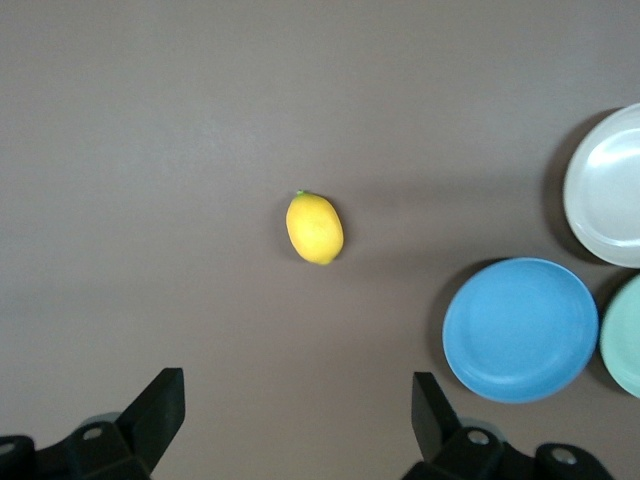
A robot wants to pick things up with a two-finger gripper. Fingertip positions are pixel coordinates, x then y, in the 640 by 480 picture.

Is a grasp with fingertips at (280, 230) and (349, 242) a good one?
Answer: Yes

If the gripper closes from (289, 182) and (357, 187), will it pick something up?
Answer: No

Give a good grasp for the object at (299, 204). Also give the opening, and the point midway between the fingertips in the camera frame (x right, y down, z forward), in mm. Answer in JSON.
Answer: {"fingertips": [[279, 218], [350, 236]], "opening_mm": 90, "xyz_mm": [-10, -20, 473]}

